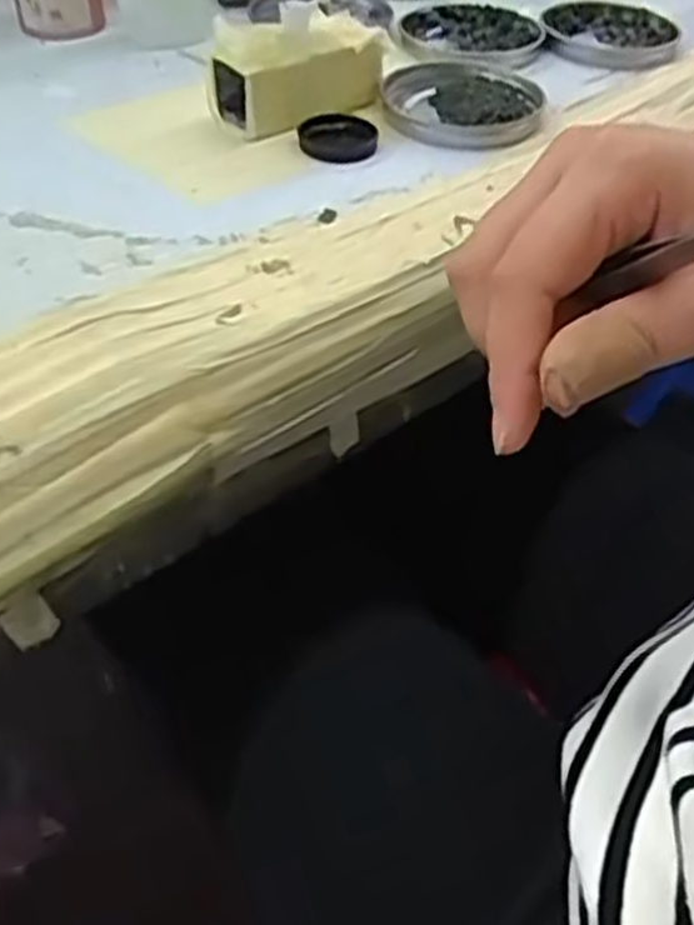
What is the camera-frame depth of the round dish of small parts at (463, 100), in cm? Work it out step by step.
Edges: (381, 103), (545, 103)
Real span across the view ≈ 8.1 cm
Span in pixels = 545 - 381 = 164 px
Focal length ≈ 1000 px
Distance from the camera = focal length × real span / span in pixels = 1000 × 8.1 / 164 = 49.4 cm
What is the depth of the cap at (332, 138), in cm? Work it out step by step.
Edges: (297, 136), (378, 136)
Real span across the view ≈ 3.7 cm
Span in pixels = 378 - 297 = 81 px
Distance from the camera = focal length × real span / span in pixels = 1000 × 3.7 / 81 = 45.7 cm
